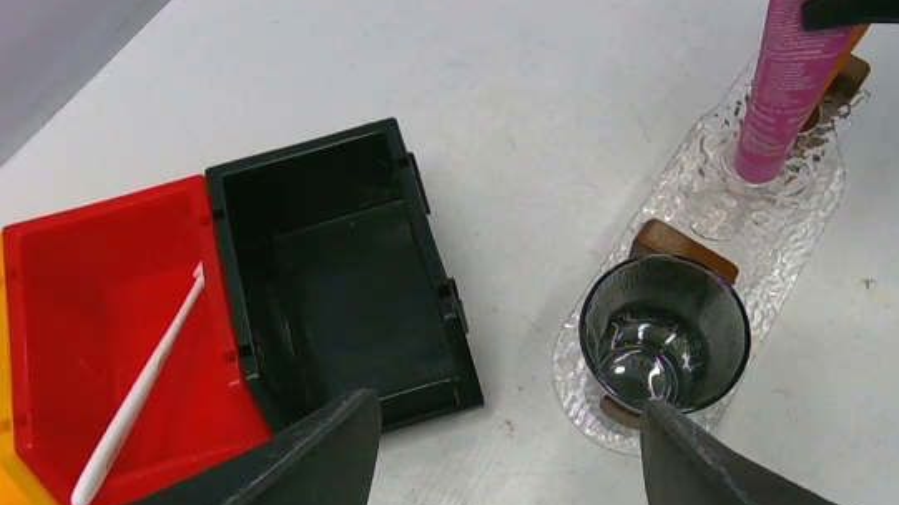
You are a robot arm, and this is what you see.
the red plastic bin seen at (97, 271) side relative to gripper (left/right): left
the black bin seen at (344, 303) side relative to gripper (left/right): left
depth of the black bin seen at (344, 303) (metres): 0.444
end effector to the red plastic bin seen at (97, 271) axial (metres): 0.214
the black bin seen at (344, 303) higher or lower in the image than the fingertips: higher
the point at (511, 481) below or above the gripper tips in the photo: below
